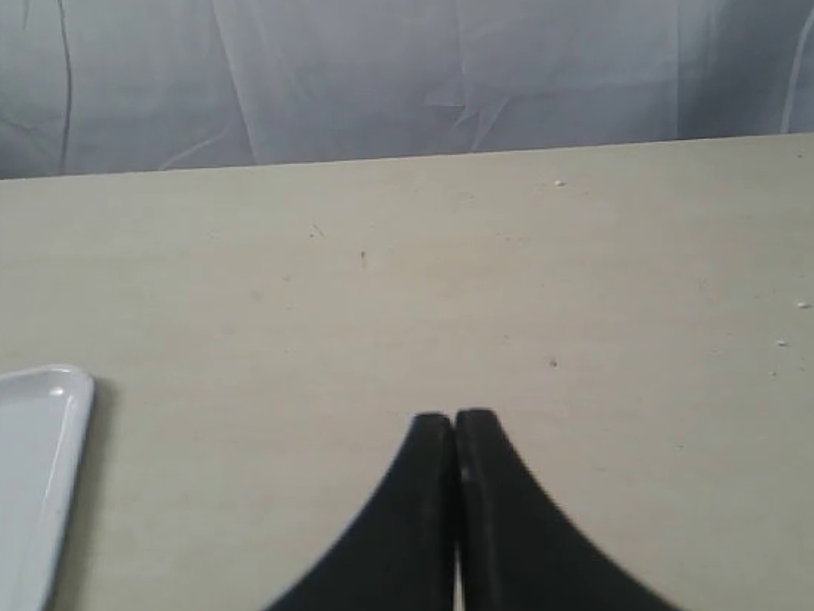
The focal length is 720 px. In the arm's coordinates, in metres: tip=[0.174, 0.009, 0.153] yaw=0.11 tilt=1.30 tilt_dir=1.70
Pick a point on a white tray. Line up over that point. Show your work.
White tray: pixel (34, 411)
Going straight down, the gripper lands: below the image
Gap right in the image ≈ -0.240 m
Gap up in the image ≈ 0.212 m
Image right, in the arm's axes = (cos(yaw), sin(yaw)) = (cos(0.11), sin(0.11)) = (0.994, 0.110)
Image up, in the arm's axes = (-sin(yaw), cos(yaw)) = (-0.110, 0.994)
Move = gap right * image right + gap up * image up = -0.240 * (0.994, 0.110) + 0.212 * (-0.110, 0.994) = (-0.262, 0.184) m
Goal = tip + move = (0.174, 0.009) + (-0.262, 0.184) = (-0.088, 0.193) m
Length of the move = sqrt((-0.262)^2 + 0.184^2) = 0.320 m
Lined up before moving (within 0.02 m)? 0.320 >= 0.02, so no
